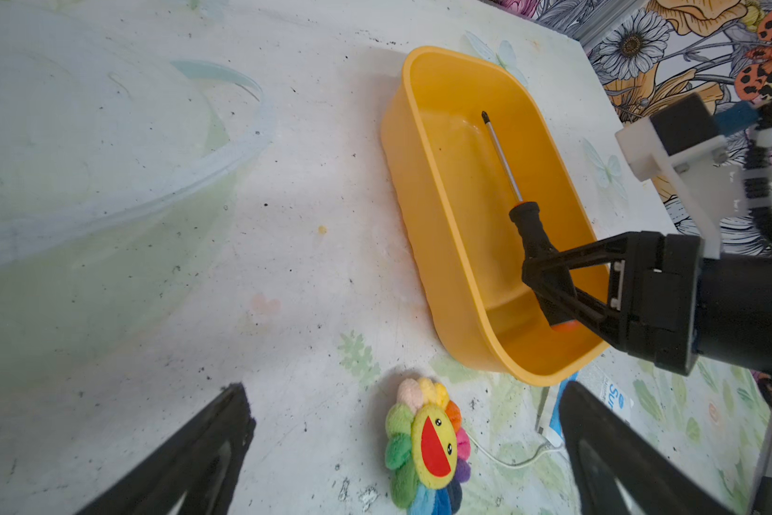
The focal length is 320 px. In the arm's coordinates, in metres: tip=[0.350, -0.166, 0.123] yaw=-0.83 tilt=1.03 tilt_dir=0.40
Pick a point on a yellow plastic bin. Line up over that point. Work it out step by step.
Yellow plastic bin: pixel (456, 266)
Spot straight below the gripper: (308, 404)
Offset right in the image ≈ 0.070 m
Offset up in the image ≈ 0.073 m
Image right, in the arm's axes = (cos(yaw), sin(yaw)) = (cos(-0.83), sin(-0.83)) = (0.675, -0.738)
Image up, in the arm's axes = (-sin(yaw), cos(yaw)) = (0.738, 0.675)
Move = offset right × image right + offset up × image up = 0.070 × (0.675, -0.738) + 0.073 × (0.738, 0.675) = (0.101, -0.002) m
Goal = tip + move = (0.350, -0.166) + (0.101, -0.002) = (0.451, -0.168) m
Length of the move = √(0.101² + (-0.002)²) = 0.101 m
Lined up to begin with (within 0.02 m)? 0.101 ≥ 0.02, so no
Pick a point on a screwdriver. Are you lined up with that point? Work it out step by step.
Screwdriver: pixel (525, 212)
Spot straight below the gripper: (308, 404)
Offset right in the image ≈ 0.150 m
Offset up in the image ≈ 0.133 m
Image right, in the arm's axes = (cos(yaw), sin(yaw)) = (cos(-0.83), sin(-0.83)) = (0.675, -0.738)
Image up, in the arm's axes = (-sin(yaw), cos(yaw)) = (0.738, 0.675)
Move = offset right × image right + offset up × image up = 0.150 × (0.675, -0.738) + 0.133 × (0.738, 0.675) = (0.199, -0.021) m
Goal = tip + move = (0.350, -0.166) + (0.199, -0.021) = (0.549, -0.187) m
Length of the move = √(0.199² + (-0.021)²) = 0.200 m
Lined up (within 0.02 m)? 0.200 ≥ 0.02, so no
